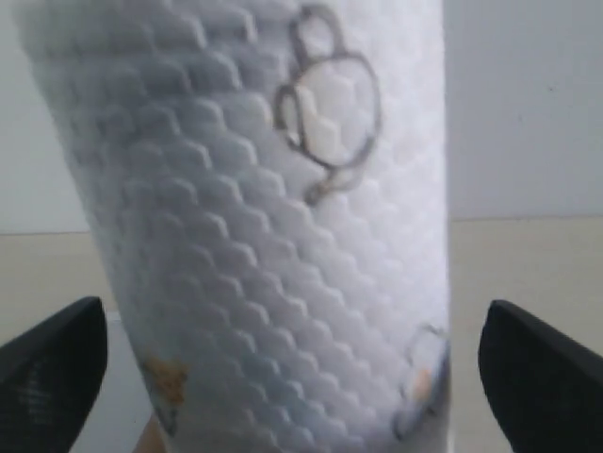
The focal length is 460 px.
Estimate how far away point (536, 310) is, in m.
0.355
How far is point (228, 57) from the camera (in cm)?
6.3
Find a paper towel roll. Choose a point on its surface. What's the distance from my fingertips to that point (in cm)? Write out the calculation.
Where the fingertips would meet: at (298, 330), depth ~ 12.0 cm
Paper towel roll: at (252, 142), depth ~ 6.8 cm
Ahead = object depth - fingertip depth = 6.8 - 12.0 = -5.2 cm
Right of the fingertips ~ -0.7 cm
Down from the fingertips ~ -4.1 cm
Distance = sqrt(ahead**2 + right**2 + down**2) = sqrt((-5.2)**2 + (-0.7)**2 + (-4.1)**2) = 6.7 cm
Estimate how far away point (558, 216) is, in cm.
46.8
